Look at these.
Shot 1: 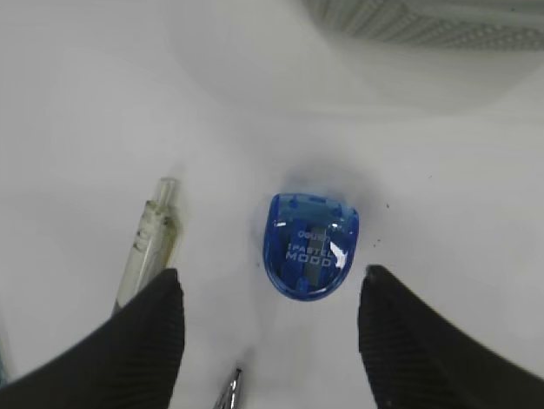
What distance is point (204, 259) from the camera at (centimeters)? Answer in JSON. {"estimate_cm": 18.6}
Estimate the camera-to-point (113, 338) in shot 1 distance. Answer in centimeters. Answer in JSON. {"estimate_cm": 8.2}
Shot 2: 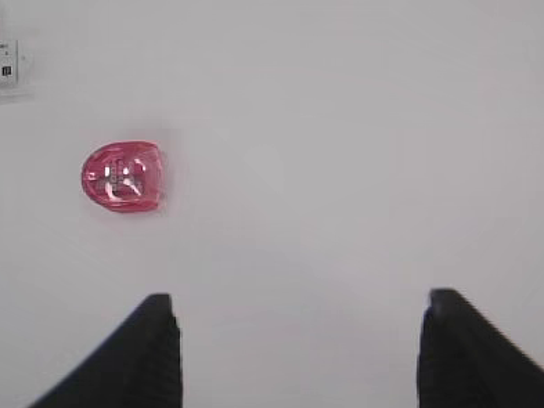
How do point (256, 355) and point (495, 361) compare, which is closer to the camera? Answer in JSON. {"estimate": "point (495, 361)"}
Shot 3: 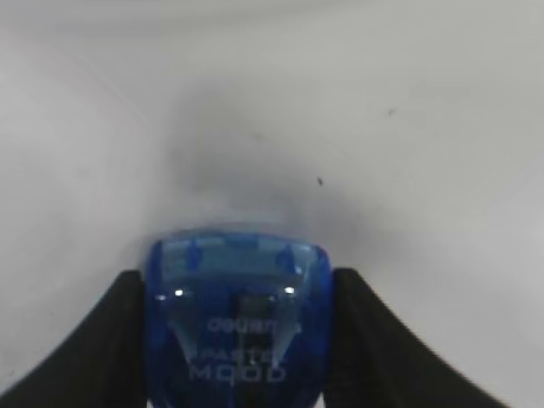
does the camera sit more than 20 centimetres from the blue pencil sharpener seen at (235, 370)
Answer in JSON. {"estimate": false}
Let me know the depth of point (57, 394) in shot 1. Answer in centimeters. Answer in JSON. {"estimate_cm": 6.5}
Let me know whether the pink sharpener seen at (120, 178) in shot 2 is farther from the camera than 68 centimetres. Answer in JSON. {"estimate": false}
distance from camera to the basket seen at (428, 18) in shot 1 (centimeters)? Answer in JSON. {"estimate_cm": 10.6}
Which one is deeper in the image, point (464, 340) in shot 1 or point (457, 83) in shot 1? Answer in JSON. {"estimate": "point (457, 83) in shot 1"}
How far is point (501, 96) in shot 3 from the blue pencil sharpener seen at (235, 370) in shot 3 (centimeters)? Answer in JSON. {"estimate_cm": 7.8}
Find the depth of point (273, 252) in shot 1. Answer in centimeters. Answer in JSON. {"estimate_cm": 16.8}
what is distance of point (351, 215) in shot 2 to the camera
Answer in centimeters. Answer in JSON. {"estimate_cm": 37.0}
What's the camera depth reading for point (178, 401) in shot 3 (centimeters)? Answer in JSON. {"estimate_cm": 10.8}
